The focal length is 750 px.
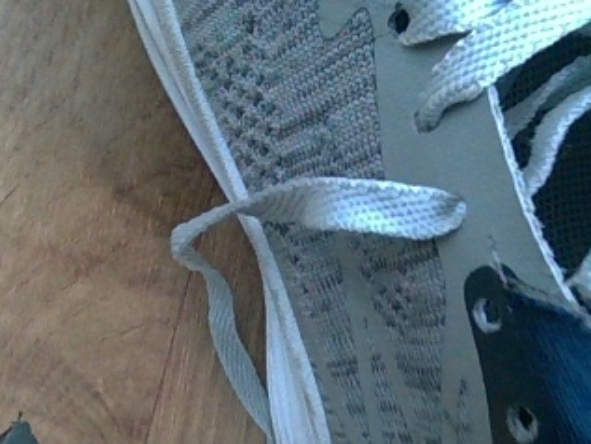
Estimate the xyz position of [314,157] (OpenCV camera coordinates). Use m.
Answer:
(0.003, -0.011, 0.128)

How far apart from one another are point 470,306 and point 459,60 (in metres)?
0.033

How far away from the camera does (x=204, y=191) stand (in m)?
0.194

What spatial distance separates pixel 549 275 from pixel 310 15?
2.28 inches

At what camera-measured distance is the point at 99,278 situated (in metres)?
0.192

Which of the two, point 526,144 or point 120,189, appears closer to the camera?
point 526,144

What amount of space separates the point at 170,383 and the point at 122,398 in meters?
0.014

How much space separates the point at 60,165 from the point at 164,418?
77mm

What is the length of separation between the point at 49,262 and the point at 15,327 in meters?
0.020

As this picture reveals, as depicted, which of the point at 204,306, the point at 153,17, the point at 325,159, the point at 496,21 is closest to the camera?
the point at 496,21

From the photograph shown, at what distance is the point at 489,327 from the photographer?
0.328 feet

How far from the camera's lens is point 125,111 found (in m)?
0.185

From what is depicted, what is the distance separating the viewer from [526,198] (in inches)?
3.70

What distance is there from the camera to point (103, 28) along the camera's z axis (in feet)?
0.588

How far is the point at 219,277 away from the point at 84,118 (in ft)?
0.173

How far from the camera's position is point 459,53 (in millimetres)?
100

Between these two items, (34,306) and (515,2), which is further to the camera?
(34,306)

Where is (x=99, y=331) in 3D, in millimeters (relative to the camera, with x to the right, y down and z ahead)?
(-52, 29, 196)

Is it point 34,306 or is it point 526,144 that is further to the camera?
point 34,306

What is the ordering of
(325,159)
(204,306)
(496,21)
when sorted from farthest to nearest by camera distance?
(204,306), (325,159), (496,21)

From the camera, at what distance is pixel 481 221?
0.099 m

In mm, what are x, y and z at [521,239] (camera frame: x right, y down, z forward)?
(28, 2, 94)

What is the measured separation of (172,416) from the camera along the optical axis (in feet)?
0.682
